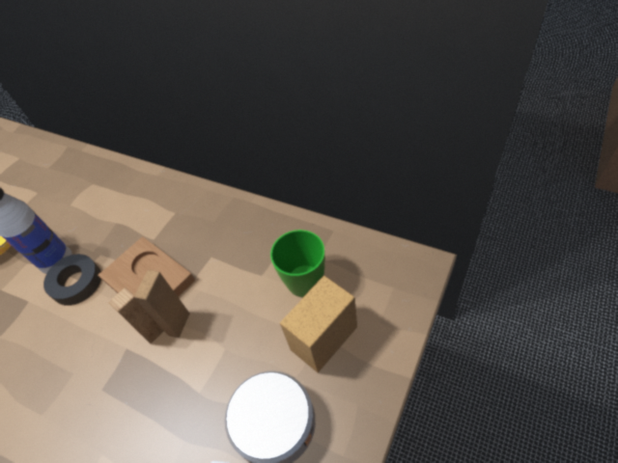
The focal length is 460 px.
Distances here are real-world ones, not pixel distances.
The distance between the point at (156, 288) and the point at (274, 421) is 176 millimetres.
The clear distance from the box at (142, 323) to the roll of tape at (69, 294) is 98 millimetres.
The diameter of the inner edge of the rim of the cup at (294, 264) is 57 millimetres.
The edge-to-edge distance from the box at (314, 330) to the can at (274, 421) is 23 millimetres.
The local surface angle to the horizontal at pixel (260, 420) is 0°.
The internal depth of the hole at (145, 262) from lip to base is 8 millimetres.
